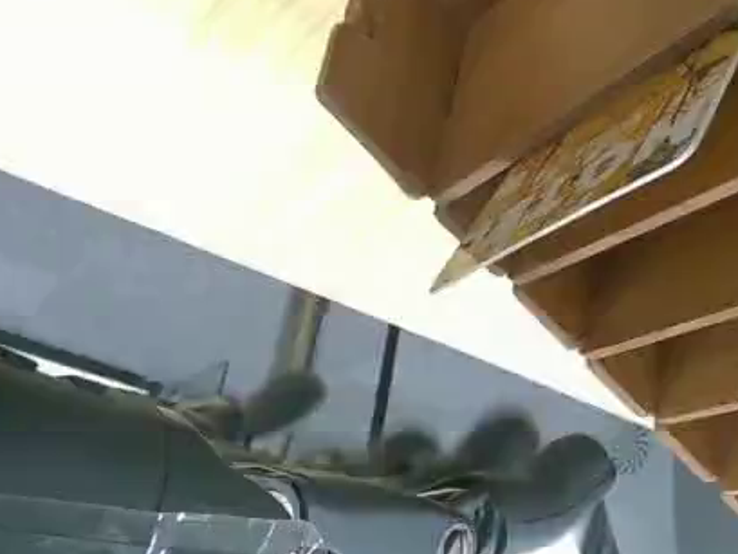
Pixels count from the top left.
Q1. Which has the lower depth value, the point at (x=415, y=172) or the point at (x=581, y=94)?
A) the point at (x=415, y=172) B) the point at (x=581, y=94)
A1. B

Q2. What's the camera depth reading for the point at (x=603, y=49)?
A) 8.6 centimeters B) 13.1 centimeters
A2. B

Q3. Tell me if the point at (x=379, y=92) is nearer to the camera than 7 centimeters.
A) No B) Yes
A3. A

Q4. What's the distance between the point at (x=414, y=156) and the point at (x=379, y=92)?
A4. 1.6 centimeters

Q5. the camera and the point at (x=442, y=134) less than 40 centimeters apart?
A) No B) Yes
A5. B

